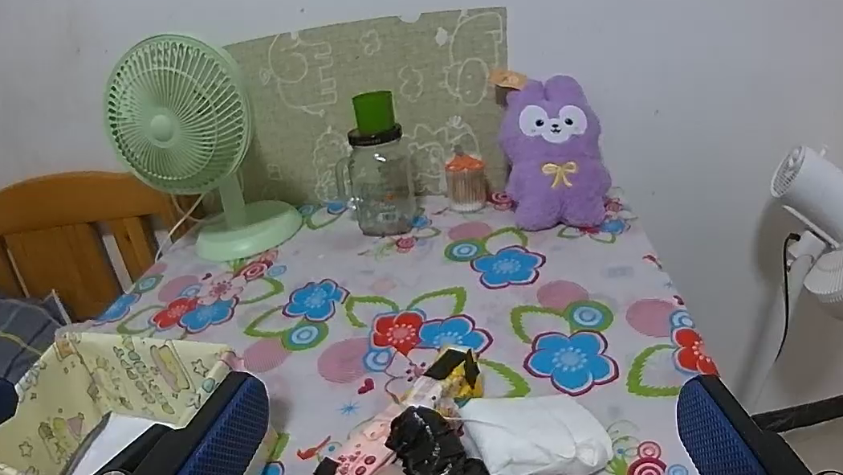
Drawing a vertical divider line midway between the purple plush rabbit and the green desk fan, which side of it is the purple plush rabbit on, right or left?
right
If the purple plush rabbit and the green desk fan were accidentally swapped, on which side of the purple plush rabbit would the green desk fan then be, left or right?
right
